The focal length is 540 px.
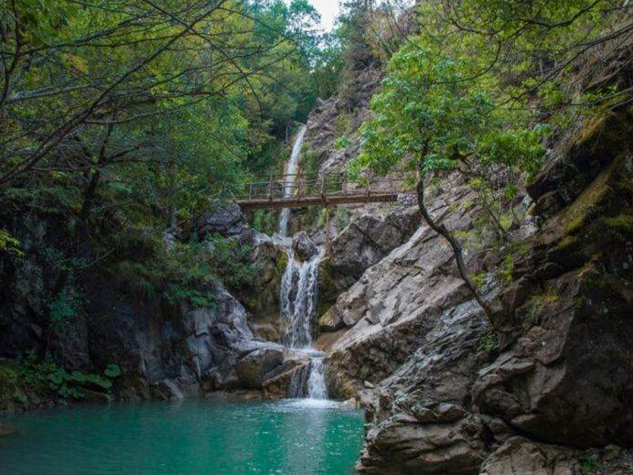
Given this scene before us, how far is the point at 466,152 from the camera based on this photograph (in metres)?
9.52

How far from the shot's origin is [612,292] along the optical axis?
6430 millimetres

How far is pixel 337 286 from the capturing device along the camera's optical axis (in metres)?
20.7

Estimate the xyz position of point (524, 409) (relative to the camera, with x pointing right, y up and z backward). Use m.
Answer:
(2.54, -2.11, -6.63)

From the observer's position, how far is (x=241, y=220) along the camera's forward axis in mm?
23291

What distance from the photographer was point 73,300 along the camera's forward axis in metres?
14.6

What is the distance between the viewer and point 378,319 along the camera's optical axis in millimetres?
16794

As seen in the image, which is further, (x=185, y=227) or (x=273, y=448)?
(x=185, y=227)

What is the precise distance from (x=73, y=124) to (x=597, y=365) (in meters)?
6.22

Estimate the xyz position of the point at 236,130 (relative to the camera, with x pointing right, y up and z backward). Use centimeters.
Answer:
(-243, 324, -1634)

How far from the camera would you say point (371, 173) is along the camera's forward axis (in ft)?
89.5

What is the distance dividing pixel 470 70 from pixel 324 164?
83.5ft

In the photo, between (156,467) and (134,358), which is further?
(134,358)

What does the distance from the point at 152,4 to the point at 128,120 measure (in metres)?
0.54

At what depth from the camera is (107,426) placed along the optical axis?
11050mm

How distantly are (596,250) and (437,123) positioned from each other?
3.09m

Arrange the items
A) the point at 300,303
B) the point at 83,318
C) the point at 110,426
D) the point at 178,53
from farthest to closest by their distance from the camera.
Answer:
the point at 300,303
the point at 83,318
the point at 110,426
the point at 178,53

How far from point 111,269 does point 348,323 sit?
789cm

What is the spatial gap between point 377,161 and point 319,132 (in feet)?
89.1

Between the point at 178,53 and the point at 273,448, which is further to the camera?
the point at 273,448

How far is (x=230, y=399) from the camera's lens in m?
15.9

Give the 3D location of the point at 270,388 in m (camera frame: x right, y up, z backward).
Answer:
(-1.41, -4.59, -16.24)

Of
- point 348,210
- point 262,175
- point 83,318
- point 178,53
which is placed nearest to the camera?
point 178,53
